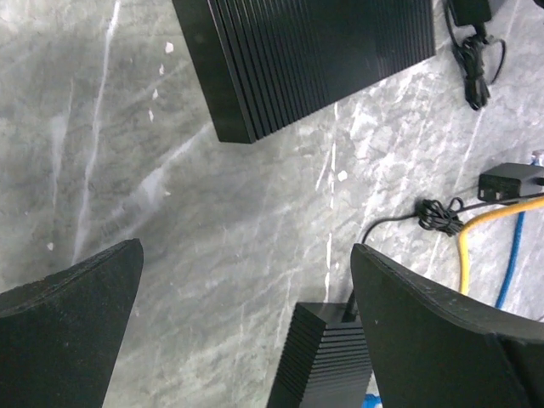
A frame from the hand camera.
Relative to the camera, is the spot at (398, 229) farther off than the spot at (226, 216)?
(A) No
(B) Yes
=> B
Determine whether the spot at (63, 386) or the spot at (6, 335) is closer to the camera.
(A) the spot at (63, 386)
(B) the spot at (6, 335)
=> B
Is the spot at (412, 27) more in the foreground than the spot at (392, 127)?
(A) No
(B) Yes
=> B
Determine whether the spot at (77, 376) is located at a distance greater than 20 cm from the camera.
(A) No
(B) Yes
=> A
